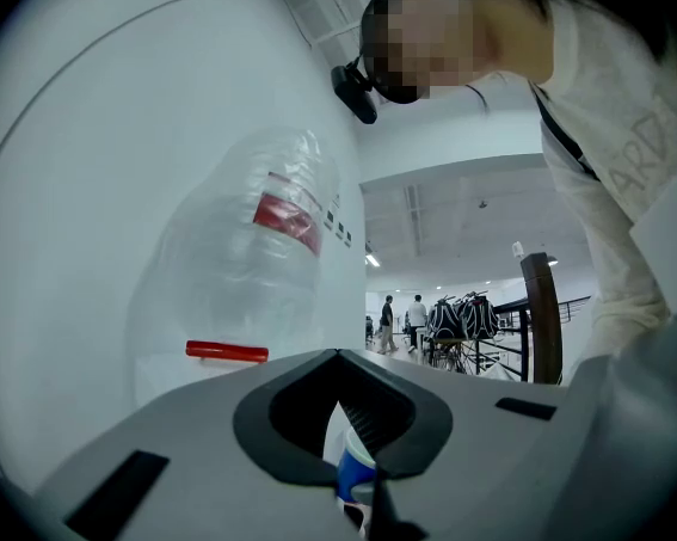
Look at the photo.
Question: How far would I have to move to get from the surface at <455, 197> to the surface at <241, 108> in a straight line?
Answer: Roughly 3.77 m.

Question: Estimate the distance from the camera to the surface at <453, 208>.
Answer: It's 3.25 m away.

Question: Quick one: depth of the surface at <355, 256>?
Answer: Somewhere near 1.29 m.

